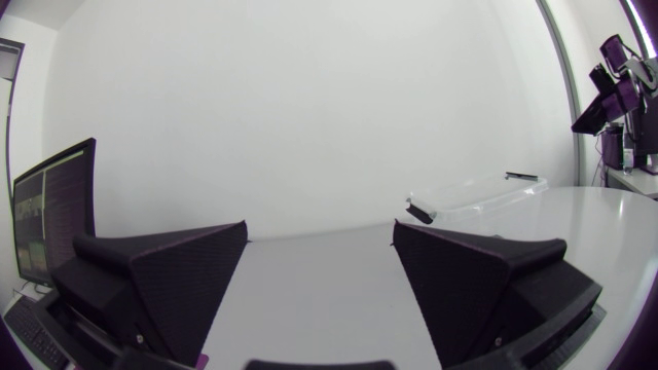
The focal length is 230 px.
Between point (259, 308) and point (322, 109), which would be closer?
point (259, 308)

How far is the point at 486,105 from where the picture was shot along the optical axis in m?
0.759

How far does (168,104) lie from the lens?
798mm

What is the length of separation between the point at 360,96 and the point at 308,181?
0.346 metres

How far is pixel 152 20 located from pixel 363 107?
1126 mm

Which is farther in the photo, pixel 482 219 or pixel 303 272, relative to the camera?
pixel 303 272

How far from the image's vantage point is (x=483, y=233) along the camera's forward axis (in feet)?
0.989

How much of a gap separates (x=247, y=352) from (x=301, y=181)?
58.6 cm

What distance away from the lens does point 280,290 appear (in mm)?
467

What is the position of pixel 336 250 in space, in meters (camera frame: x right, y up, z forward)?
(0.050, -0.240, 0.647)

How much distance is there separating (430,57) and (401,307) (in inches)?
33.09

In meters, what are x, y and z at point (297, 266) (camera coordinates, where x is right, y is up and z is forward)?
(-0.058, -0.263, 0.579)

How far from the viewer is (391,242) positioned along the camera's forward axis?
635 mm

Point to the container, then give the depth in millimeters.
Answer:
(473, 195), 465 millimeters

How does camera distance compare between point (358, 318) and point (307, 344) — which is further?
point (358, 318)

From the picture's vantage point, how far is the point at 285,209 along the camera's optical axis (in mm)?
810

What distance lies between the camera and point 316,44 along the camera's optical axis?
2.511 feet

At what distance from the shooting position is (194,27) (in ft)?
2.522
